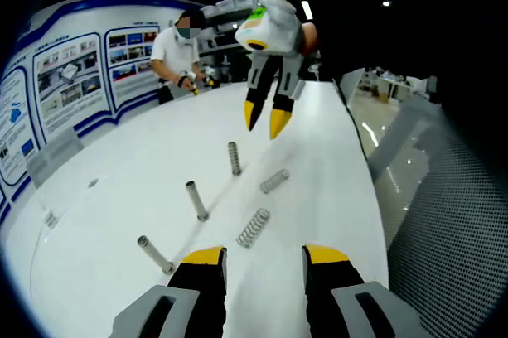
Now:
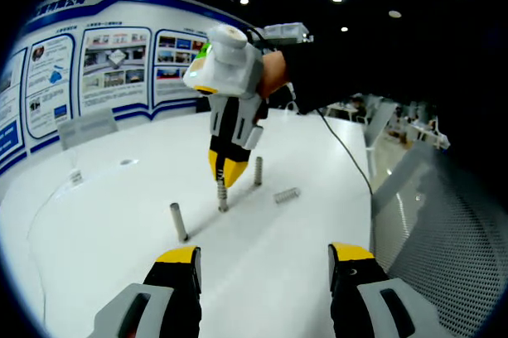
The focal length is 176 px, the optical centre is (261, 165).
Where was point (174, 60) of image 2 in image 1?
[127, 57]
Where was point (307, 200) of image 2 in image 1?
[298, 181]
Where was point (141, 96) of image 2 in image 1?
[101, 103]
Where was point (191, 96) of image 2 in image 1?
[151, 89]
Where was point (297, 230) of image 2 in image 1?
[298, 223]
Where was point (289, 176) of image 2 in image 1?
[271, 154]
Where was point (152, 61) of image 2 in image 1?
[106, 64]
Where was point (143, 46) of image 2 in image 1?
[94, 52]
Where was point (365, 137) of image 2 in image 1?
[339, 95]
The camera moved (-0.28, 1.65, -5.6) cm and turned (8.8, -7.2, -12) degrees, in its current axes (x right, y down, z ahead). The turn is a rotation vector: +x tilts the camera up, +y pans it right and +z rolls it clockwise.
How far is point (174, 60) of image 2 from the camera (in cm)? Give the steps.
Match in image 1: (127, 57)
Lens distortion: too large to triangulate
Depth: about 184.1 cm
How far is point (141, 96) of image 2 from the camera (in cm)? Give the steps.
Match in image 1: (101, 103)
Lens distortion: too large to triangulate
Depth: about 165.8 cm
